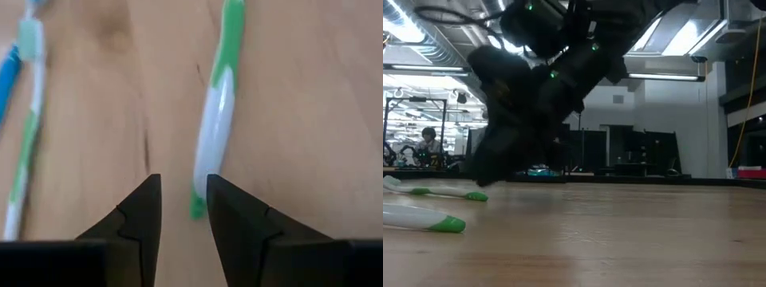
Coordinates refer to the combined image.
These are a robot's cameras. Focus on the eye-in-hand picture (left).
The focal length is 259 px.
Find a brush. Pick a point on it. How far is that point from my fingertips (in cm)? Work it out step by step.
Where the fingertips would meet: at (187, 184), depth ≈ 10.9 cm
Brush: at (216, 119), depth ≈ 12.2 cm
Ahead = object depth − fingertip depth = 12.2 − 10.9 = 1.3 cm
Right of the fingertips ≈ 1.5 cm
Down from the fingertips ≈ -2.9 cm
Straight-line distance = √(ahead² + right² + down²) = √(1.3² + 1.5² + (-2.9)²) = 3.5 cm
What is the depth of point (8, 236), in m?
0.159
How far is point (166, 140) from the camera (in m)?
0.136
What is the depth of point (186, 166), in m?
0.129
